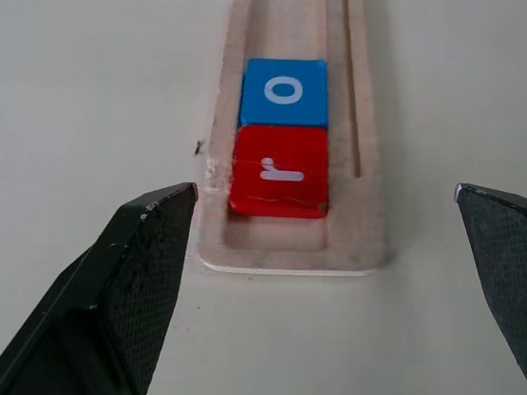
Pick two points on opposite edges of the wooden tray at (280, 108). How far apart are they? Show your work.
Actual size ≈ 5.8 cm
Opposite edges: (216, 106), (373, 111)
Size in pixels = √((373 − 216)² + (111 − 106)²) = 157 px
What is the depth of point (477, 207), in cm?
9.1
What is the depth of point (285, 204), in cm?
12.1
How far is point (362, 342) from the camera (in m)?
0.107
